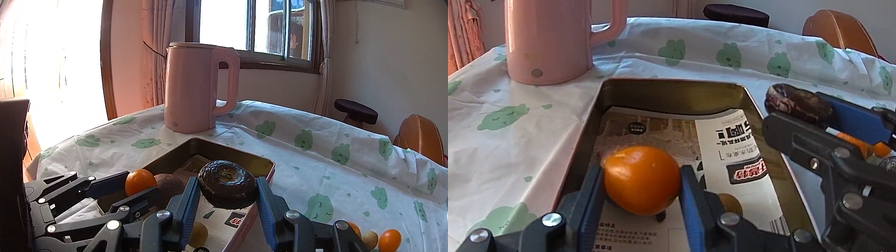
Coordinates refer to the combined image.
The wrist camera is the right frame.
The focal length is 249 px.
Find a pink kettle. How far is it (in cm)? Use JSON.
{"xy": [559, 10], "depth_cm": 30.8}
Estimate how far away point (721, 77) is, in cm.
36.8
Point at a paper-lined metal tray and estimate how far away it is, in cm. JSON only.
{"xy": [673, 83], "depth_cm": 25.8}
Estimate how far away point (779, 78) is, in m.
0.37
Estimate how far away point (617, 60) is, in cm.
40.7
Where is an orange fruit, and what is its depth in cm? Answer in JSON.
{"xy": [644, 185], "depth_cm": 10.7}
